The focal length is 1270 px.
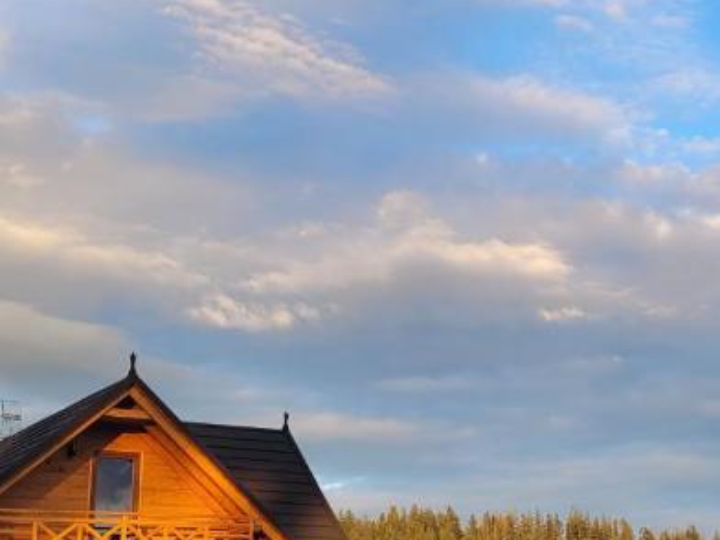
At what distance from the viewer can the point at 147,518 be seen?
26.4 m

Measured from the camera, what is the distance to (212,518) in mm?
26316

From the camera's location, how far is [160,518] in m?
26.4

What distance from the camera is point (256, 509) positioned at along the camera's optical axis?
25.9m

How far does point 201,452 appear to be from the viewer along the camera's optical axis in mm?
26036

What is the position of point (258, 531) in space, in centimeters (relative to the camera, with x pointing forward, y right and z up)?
(2623, -202, -533)

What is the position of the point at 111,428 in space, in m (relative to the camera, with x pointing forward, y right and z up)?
(26.82, -4.92, -3.26)

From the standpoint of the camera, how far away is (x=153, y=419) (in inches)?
1026

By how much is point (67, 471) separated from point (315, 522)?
17.7ft

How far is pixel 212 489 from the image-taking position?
26514 millimetres

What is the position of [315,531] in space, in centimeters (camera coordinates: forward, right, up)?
(2808, -95, -574)

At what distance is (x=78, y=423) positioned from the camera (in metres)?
25.2

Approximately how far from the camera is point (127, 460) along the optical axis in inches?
1059
